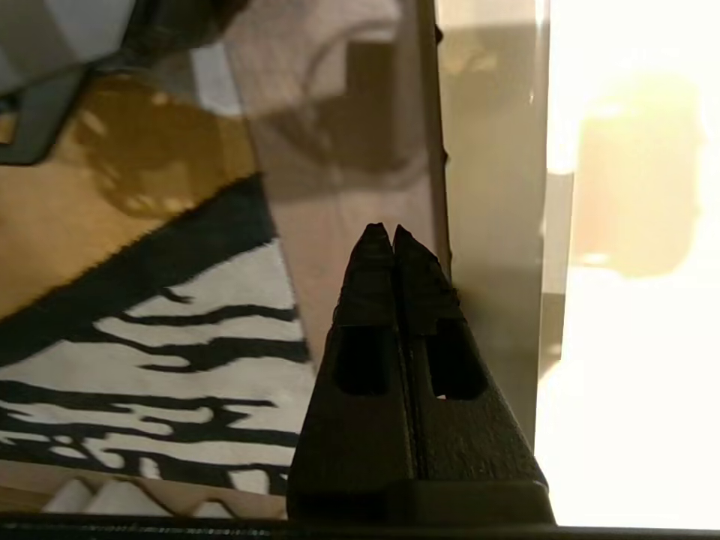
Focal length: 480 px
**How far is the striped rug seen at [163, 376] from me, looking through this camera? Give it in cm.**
Approximately 80.1 cm

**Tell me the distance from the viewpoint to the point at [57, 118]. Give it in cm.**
Approximately 34.7 cm

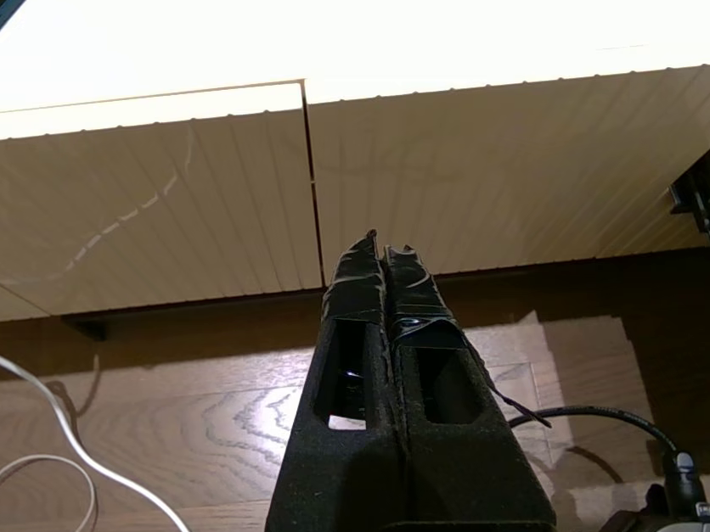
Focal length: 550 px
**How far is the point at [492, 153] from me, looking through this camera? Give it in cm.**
Approximately 42.1 cm

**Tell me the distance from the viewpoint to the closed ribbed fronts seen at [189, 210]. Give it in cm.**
Approximately 45.2 cm

